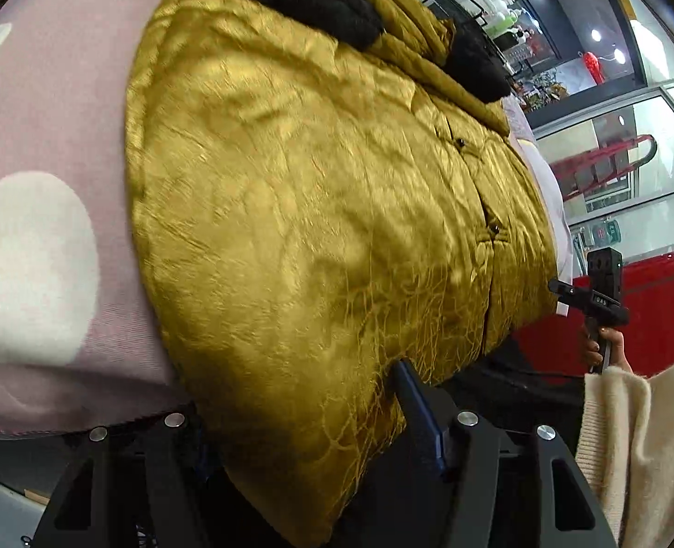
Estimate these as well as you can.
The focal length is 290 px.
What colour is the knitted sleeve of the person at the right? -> Cream or beige
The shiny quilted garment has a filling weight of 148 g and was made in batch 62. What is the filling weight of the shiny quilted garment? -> 148 g
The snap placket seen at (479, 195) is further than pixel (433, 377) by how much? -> around 0.049 m
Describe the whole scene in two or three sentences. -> A shiny, quilted garment in mustard gold with dark fuzzy trim is spread over a pink cloth with pale spots. Black gripper jaws reach in from the bottom edge, and a person in a cream knit sleeve holds a black device on the right. Glass panels, red objects and shelves with bottles are visible in the background.
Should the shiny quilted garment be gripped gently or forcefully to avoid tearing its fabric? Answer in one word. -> Gently
